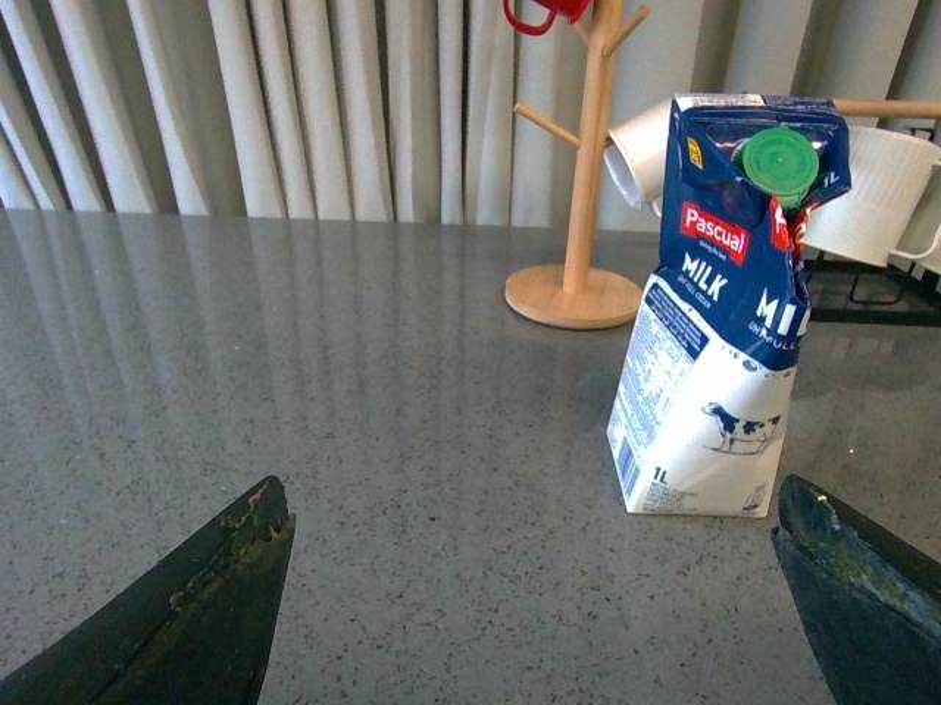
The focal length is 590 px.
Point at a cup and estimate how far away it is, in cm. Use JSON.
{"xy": [860, 226], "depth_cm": 46.1}
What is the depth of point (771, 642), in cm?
24.3
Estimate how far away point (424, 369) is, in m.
0.429
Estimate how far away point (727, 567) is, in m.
0.277
